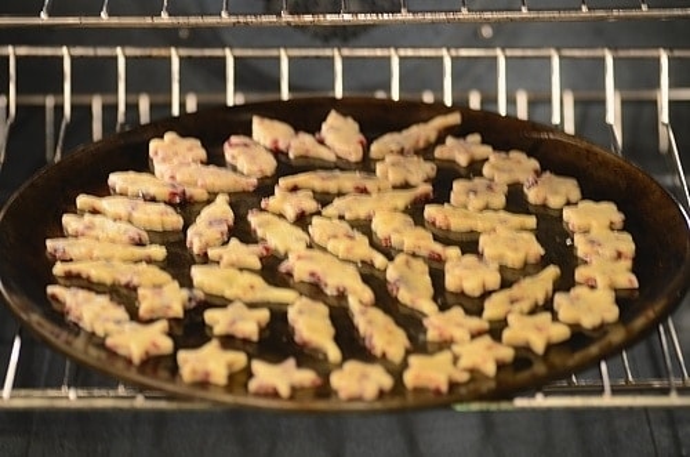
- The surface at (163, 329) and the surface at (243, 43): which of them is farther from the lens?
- the surface at (243, 43)
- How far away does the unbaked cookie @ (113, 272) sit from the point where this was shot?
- 34.2 inches
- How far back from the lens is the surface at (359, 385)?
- 30.9 inches
